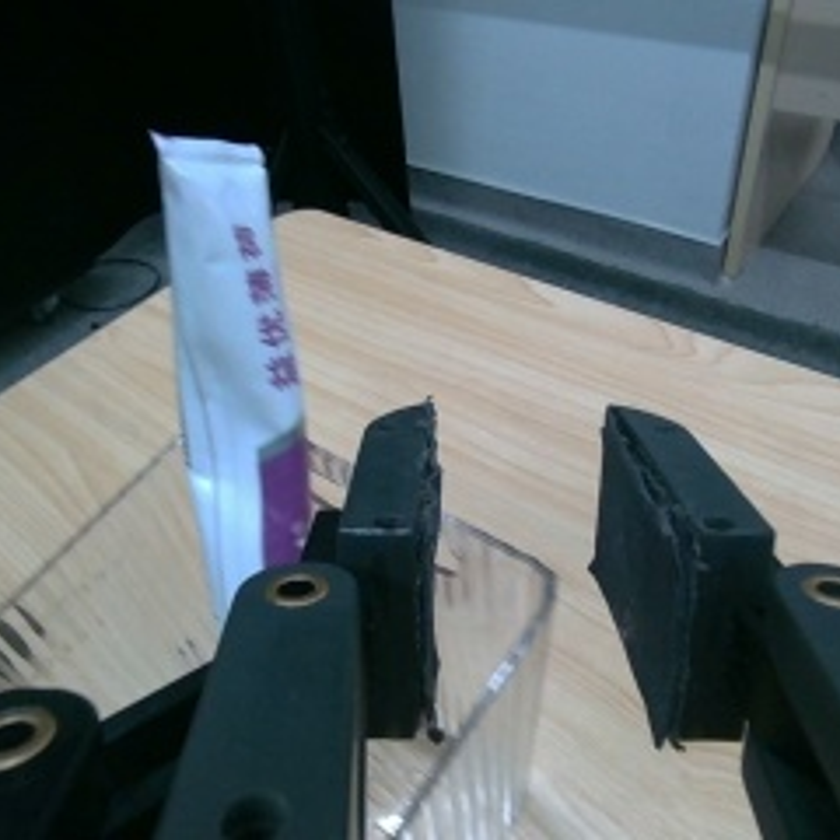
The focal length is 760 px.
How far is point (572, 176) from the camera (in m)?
1.454
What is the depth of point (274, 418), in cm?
18.0
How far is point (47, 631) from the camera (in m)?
0.188
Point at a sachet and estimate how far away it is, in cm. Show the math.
Pixel: (232, 376)
Edge pixels: (180, 378), (298, 367)
Size in the image = √((298 − 180)² + (378 − 367)²) = 119 px
True size ≈ 2.9 cm
Depth = focal length × true size ÷ size in the image = 760 × 2.9 ÷ 119 = 18.5 cm
